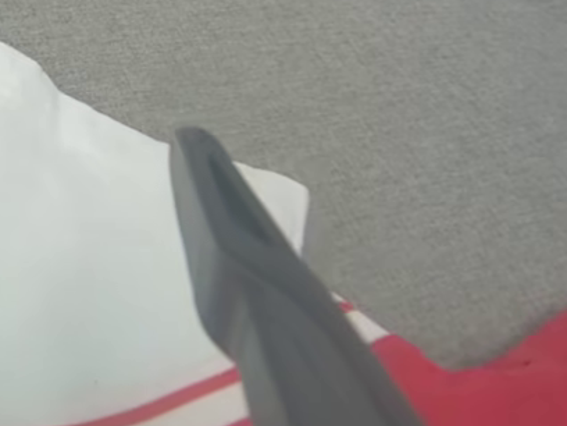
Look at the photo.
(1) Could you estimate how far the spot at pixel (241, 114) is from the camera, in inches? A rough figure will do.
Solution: 10 in
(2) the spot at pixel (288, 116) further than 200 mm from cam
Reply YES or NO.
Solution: YES
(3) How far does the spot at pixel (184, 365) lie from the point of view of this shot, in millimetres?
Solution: 187 mm
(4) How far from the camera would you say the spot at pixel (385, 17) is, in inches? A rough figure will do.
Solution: 12 in
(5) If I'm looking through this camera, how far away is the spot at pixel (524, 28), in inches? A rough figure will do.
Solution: 13 in
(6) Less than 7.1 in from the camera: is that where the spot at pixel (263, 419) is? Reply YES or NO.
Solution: YES
